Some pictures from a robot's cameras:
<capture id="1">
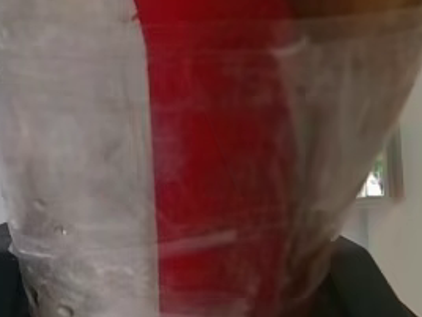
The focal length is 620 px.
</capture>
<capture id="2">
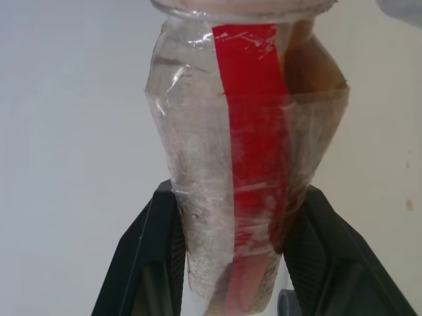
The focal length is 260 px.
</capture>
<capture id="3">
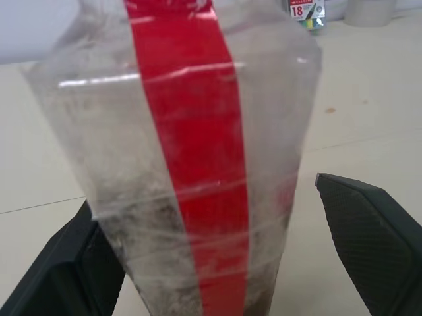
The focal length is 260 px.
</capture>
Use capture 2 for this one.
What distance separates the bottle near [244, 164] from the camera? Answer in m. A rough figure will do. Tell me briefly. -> I'd say 0.06 m.
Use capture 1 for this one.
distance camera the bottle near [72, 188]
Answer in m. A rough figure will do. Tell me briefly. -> Approximately 0.06 m.
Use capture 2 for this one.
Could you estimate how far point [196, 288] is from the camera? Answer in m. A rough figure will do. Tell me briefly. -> 0.10 m.
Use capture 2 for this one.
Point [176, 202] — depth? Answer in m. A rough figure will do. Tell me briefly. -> The camera is 0.07 m from point [176, 202].
